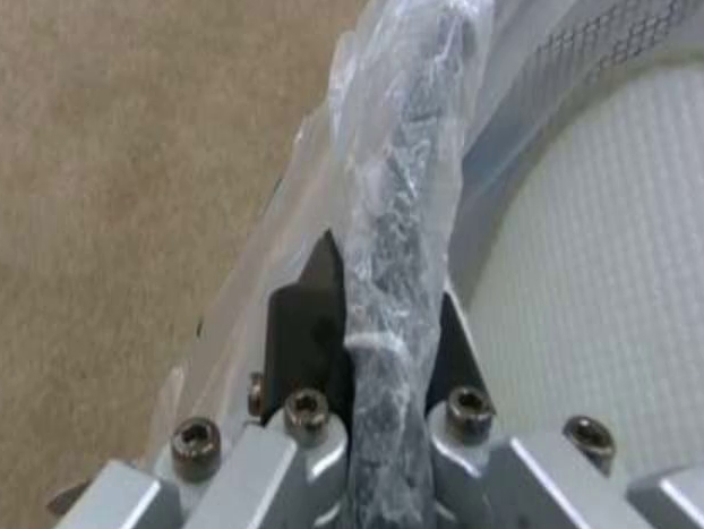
Prompt: Can you tell how far the surface at (581,505) is from the camera, in inches? Use a full sentence.
Response: The camera is separated from the surface at (581,505) by 3 in.

Prompt: distance from the surface at (581,505) to the surface at (237,517), in inches? Use a full sentence.
Response: In the real scene, the surface at (581,505) and the surface at (237,517) are separated by 2 in, point to point.

Prompt: Distance from camera to the surface at (290,378) minus distance to the surface at (237,517): what is it, in inches? Use a full sentence.
Response: How much farther the surface at (290,378) is than the surface at (237,517) from the camera: 1 in.

